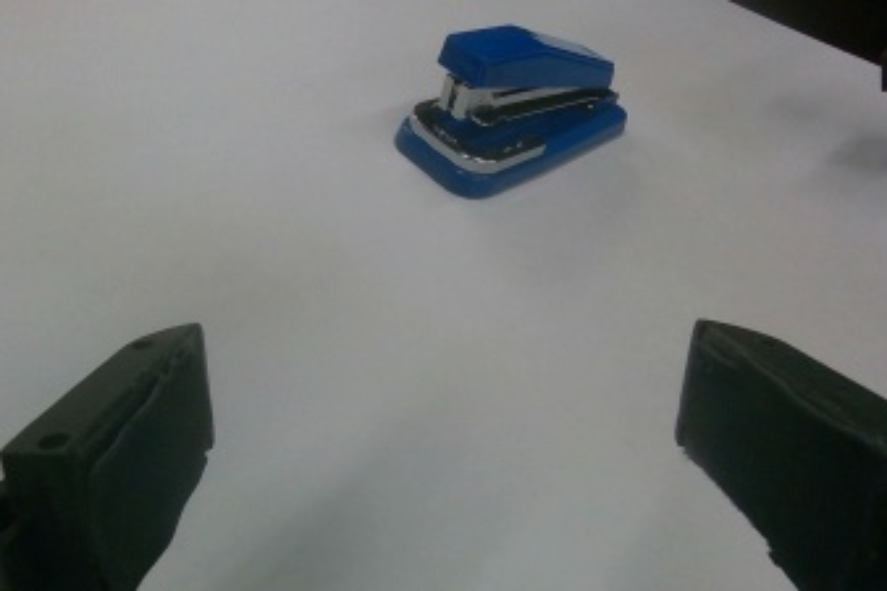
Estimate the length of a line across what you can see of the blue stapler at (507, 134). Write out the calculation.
Real size ≈ 8.0 cm
Edges: (475, 195), (558, 39)
Size in the image = √((558 − 475)² + (195 − 39)²) = 177 px
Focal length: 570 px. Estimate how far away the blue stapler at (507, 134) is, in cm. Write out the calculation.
Distance = focal length × real size ÷ size in the image = 570 × 8.0 ÷ 177 = 25.8 cm
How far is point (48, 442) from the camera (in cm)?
6.4
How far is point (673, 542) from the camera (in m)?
0.158
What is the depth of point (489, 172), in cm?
24.8
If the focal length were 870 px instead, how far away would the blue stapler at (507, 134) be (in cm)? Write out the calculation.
Distance = focal length × real size ÷ size in the image = 870 × 8.0 ÷ 177 = 39.3 cm
